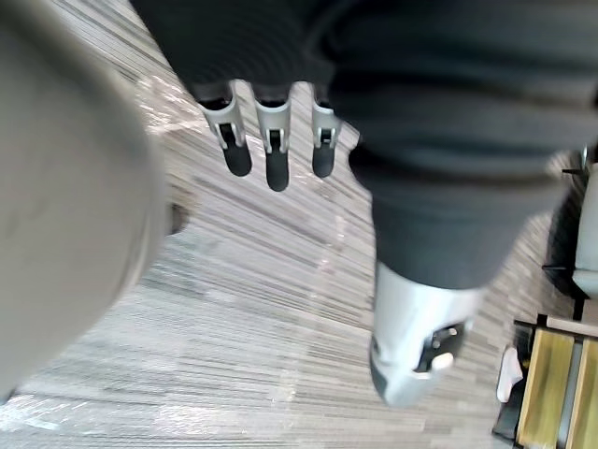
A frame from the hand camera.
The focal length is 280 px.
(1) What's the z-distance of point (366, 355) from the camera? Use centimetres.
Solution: 87.1cm
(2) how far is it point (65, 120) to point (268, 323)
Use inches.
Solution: 23.9in
